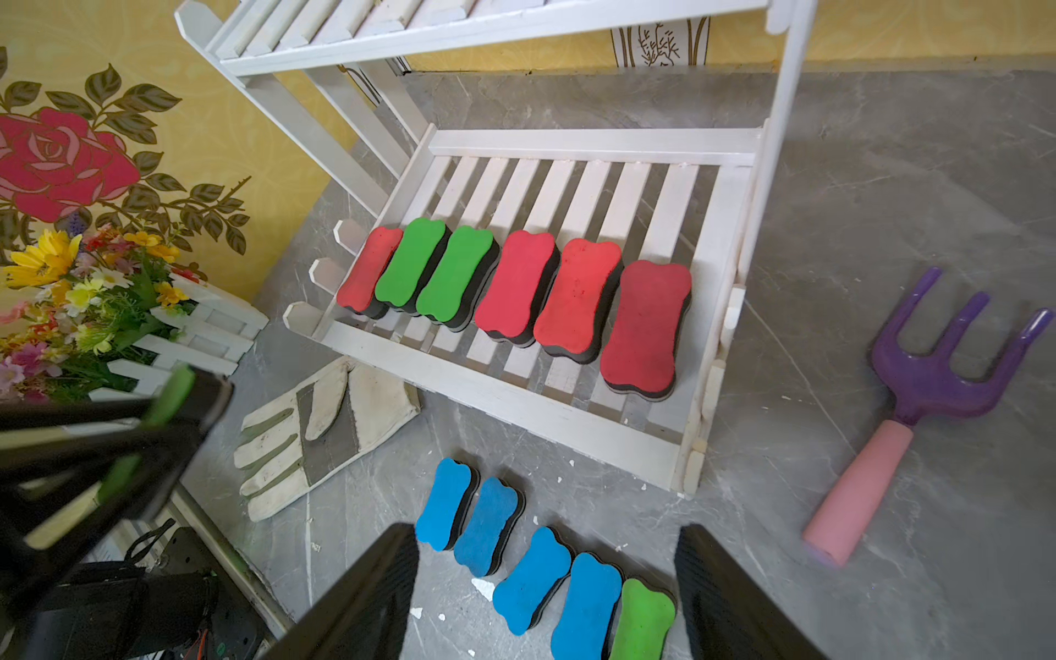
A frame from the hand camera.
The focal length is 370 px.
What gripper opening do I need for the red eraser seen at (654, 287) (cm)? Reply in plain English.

Around 3.3 centimeters across.

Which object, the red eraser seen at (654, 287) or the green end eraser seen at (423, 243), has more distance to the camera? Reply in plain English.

The green end eraser is more distant.

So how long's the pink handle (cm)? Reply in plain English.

Best guess, 10.3 centimeters.

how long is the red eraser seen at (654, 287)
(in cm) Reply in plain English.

7.0 centimeters end to end.

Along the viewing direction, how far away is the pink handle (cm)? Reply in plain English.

It's roughly 24.5 centimeters from the lens.

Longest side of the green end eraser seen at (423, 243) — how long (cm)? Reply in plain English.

Around 7.1 centimeters, longest side.

